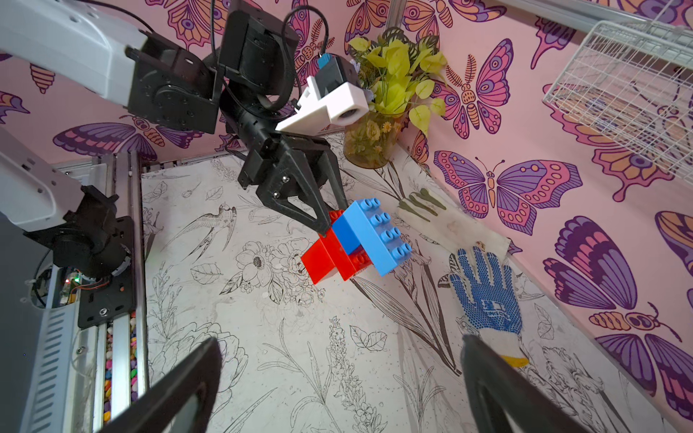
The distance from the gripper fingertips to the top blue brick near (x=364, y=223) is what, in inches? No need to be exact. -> 5 inches.
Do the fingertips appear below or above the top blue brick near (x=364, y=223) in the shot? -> Below.
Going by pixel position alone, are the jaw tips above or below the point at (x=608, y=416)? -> Above.
